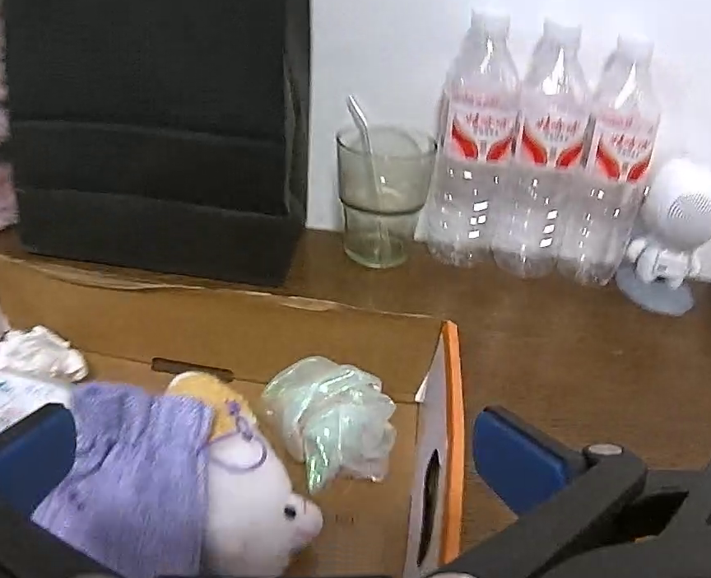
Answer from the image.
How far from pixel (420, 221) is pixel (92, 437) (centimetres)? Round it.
They're about 36 centimetres apart.
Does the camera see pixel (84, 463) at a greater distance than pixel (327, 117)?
no
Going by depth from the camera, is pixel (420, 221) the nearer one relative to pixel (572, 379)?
no
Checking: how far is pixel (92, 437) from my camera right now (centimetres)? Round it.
26 centimetres, roughly.
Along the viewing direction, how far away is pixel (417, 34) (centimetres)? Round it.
That's 50 centimetres.
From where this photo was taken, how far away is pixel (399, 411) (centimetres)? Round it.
39 centimetres, roughly.
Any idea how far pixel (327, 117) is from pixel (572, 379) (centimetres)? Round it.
Close to 31 centimetres.
